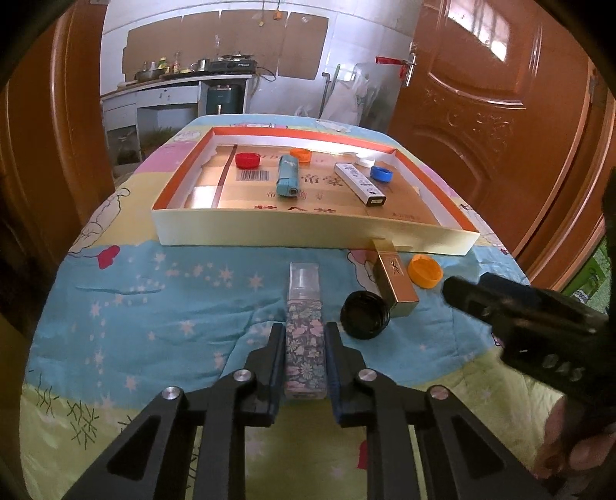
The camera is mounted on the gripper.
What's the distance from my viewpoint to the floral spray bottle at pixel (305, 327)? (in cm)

Approximately 11.5 centimetres

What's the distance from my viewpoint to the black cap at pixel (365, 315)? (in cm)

Approximately 13.9 centimetres

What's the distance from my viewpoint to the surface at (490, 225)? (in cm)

Approximately 51.0 centimetres

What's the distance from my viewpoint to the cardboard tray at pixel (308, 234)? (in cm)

Approximately 17.2 centimetres

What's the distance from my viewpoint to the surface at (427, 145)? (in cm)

Approximately 72.2 centimetres

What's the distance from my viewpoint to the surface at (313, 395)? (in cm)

Approximately 9.7 centimetres

